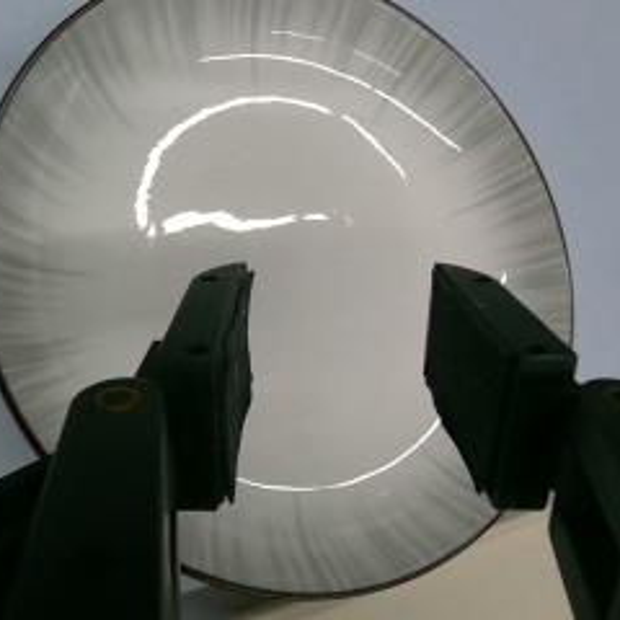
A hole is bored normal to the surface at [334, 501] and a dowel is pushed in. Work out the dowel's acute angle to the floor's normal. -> 37°.
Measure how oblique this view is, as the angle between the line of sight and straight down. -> 26°.
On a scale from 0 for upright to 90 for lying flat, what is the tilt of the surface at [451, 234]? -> 59°.
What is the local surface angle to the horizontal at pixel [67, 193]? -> 32°.
